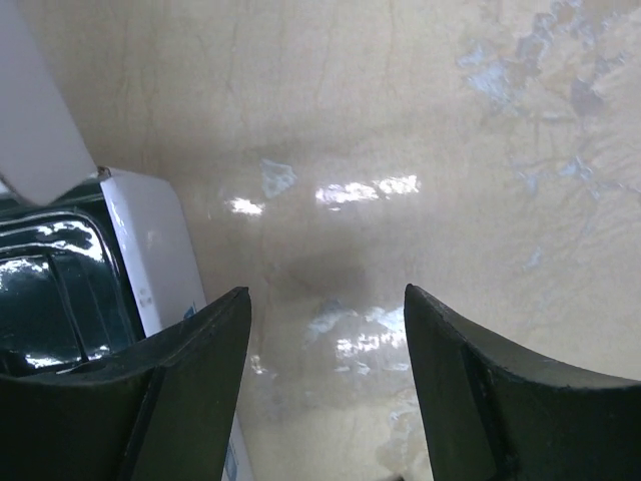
Query: Kindly provide the distance between the spot at x=204, y=394 and the spot at x=246, y=182. In m, please.
Result: About 0.103 metres
Query: How far away does the spot at x=200, y=269 sit from the point where this was shot? In m, please.
Result: About 0.179 metres
Query: From where this photo was taken, how far away is the spot at x=556, y=48? In m, please.
Result: About 0.185 metres
Query: the depth at the spot at x=204, y=394? In m, please.
Result: About 0.097 metres
Query: From where this photo was taken, how far away is the spot at x=586, y=282? In m, please.
Result: About 0.203 metres
Query: Range to the spot at x=246, y=182? In m, please.
Result: About 0.177 metres
Query: how far away is the spot at x=200, y=33 from the spot at x=200, y=269
In m, please.
Result: About 0.102 metres
Query: Need depth of the spot at x=200, y=33 from the camera. In m, please.
Result: About 0.166 metres
